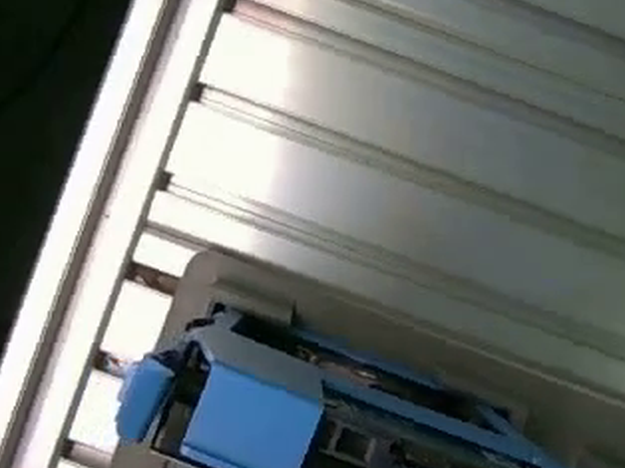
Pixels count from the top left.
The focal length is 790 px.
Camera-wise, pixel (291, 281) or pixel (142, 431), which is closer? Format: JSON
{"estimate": "pixel (142, 431)"}

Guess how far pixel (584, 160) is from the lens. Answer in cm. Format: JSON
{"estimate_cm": 33.0}

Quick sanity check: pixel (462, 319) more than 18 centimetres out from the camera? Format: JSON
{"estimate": true}

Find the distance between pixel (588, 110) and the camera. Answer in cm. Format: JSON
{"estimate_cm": 32.9}

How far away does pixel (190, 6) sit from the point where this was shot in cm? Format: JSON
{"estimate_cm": 32.7}

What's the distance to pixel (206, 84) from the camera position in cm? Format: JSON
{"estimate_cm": 32.8}

